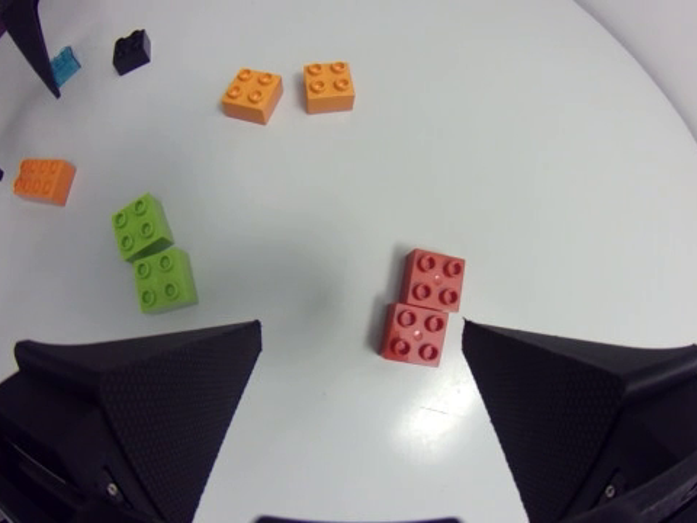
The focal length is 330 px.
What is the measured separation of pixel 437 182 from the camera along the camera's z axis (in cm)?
21.0

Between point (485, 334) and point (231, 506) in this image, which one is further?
point (231, 506)

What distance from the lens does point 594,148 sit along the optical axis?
0.234 m

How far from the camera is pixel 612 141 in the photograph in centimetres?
24.0

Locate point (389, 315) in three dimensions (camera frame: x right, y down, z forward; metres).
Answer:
(0.023, 0.031, 0.183)

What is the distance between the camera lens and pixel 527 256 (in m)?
0.208

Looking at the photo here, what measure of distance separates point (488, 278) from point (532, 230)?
5.3cm

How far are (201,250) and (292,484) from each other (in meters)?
0.155

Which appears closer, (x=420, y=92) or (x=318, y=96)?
(x=318, y=96)

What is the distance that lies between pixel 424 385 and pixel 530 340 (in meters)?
0.126

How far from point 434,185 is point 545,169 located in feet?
0.335

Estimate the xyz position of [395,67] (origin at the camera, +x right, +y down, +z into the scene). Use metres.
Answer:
(0.035, -0.151, 0.225)

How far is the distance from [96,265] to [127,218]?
0.164ft

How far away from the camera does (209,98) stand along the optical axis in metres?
0.207

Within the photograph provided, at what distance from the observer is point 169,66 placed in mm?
209

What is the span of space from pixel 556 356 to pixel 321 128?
0.644 feet

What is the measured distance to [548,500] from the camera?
0.054m

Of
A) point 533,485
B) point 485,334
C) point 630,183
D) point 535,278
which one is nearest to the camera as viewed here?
point 533,485

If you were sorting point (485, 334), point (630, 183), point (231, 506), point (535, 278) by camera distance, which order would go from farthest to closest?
point (630, 183)
point (535, 278)
point (231, 506)
point (485, 334)

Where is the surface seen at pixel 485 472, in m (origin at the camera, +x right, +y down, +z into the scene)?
(0.091, 0.147, 0.179)

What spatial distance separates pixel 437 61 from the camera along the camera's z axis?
23.0 cm

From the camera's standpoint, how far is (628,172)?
0.773ft

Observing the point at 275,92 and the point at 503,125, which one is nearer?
the point at 275,92
